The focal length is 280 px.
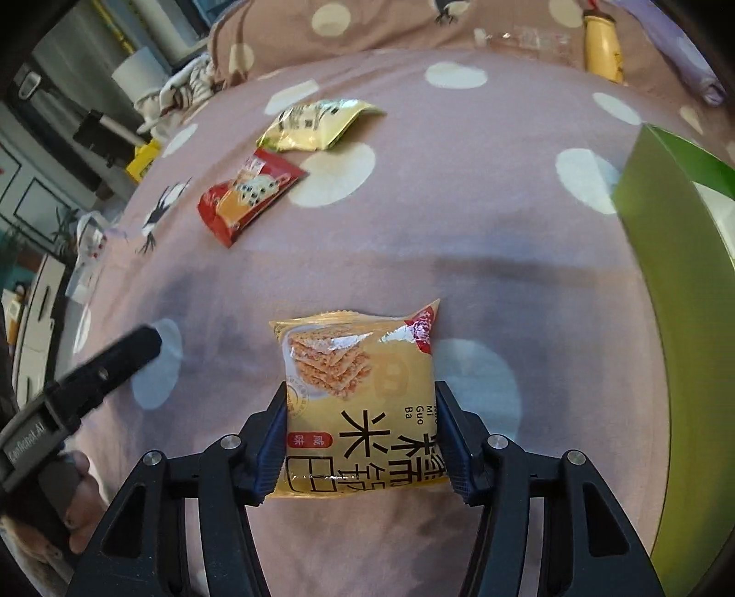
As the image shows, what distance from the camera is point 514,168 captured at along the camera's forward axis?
0.15 metres

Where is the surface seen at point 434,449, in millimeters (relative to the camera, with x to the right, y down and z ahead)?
(25, 48, 91)

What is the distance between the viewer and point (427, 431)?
93 millimetres

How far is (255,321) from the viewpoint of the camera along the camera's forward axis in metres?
0.16

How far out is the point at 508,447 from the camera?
0.07 meters

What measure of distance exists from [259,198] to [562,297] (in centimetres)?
20.3

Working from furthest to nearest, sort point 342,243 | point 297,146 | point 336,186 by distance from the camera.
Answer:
point 297,146
point 336,186
point 342,243

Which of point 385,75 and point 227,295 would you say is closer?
point 227,295

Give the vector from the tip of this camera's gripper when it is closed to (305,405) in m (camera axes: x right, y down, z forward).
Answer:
(-0.023, -0.003, -0.030)

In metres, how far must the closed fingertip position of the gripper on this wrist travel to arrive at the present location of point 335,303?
0.05

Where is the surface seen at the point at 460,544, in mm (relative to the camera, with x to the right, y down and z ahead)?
(42, 103, 90)

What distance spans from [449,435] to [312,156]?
0.22 meters

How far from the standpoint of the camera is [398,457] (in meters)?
0.09

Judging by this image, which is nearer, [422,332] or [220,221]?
[422,332]

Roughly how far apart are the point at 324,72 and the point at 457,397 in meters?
0.40

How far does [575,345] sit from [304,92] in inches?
13.99

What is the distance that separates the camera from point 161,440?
0.466 ft

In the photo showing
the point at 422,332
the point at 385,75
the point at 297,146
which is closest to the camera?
the point at 422,332

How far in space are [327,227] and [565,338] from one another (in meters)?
0.15

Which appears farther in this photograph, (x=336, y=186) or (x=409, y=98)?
(x=409, y=98)

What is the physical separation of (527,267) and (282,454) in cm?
14.3

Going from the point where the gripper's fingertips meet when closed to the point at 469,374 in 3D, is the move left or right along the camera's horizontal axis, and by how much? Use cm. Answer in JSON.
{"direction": "right", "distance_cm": 4.6}

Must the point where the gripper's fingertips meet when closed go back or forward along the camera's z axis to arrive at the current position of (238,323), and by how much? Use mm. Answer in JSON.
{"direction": "forward", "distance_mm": 31}

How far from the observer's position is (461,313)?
131 mm

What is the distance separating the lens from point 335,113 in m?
0.18

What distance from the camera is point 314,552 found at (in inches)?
3.97

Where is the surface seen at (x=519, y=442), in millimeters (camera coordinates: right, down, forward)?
(68, 56, 103)
